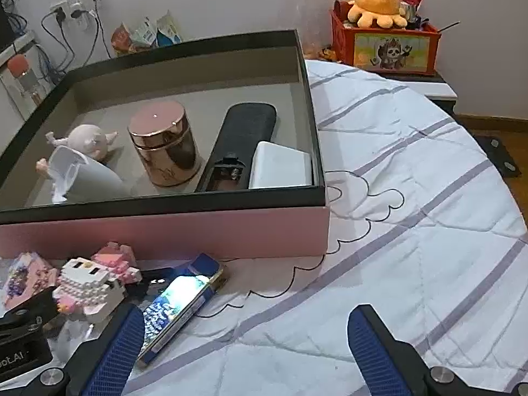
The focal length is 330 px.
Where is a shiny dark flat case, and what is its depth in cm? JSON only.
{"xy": [180, 313], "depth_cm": 17.5}
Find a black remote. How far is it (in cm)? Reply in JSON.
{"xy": [240, 145], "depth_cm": 24.0}
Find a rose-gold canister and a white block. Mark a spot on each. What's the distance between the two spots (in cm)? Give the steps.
Rose-gold canister: pixel (164, 145), depth ≈ 21.7 cm
White block: pixel (283, 167), depth ≈ 20.3 cm
Gap in the image plane ≈ 8.0 cm
Depth gap = 21.7 - 20.3 = 1.4 cm
Total distance = sqrt(gap in the image plane^2 + depth gap^2) = sqrt(8.0^2 + 1.4^2) = 8.1 cm
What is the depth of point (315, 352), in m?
0.157
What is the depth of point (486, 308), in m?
0.150
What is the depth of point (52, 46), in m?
0.984
